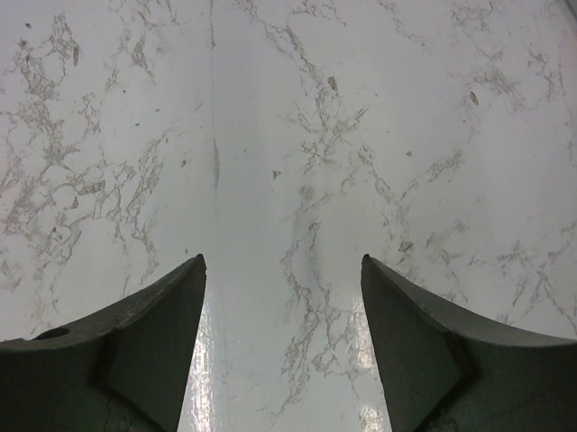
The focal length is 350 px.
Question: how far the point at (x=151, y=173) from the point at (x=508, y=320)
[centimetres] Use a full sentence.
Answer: The point at (x=508, y=320) lies at a distance from the point at (x=151, y=173) of about 32.9 cm.

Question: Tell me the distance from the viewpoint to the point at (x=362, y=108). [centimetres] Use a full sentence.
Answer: The point at (x=362, y=108) has a depth from the camera of 32.0 cm.

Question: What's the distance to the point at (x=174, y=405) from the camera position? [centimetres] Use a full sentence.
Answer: The point at (x=174, y=405) sits 10.9 cm from the camera.

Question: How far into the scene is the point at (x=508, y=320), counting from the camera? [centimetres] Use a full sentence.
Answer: Measured from the camera, the point at (x=508, y=320) is 28.5 cm away.

